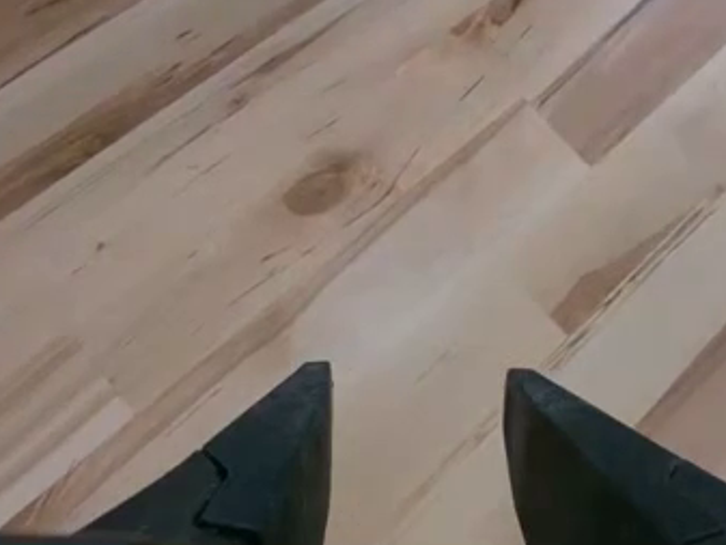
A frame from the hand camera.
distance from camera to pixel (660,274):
30 centimeters
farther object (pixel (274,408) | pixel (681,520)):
pixel (274,408)
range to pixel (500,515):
26 centimeters
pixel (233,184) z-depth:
28 centimeters
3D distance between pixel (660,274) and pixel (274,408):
26 centimeters
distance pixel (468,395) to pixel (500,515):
5 centimeters
